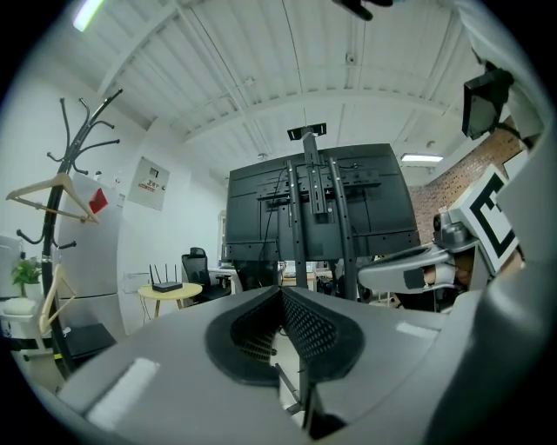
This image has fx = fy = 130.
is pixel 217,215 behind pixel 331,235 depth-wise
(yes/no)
yes
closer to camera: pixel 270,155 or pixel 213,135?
Between pixel 270,155 and pixel 213,135, the lens is nearest to pixel 213,135.
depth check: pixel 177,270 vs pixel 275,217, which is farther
Of pixel 177,270 and pixel 275,217, the camera is farther from pixel 177,270.
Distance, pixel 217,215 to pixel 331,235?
From pixel 217,215 to pixel 331,235 it is 270cm.
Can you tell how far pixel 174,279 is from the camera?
The camera is separated from pixel 174,279 by 143cm.
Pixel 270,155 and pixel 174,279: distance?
The distance from pixel 270,155 to pixel 174,279 is 266cm.
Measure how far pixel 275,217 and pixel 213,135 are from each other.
Measured in 3D, the distance from pixel 275,217 to pixel 213,135 is 202cm.
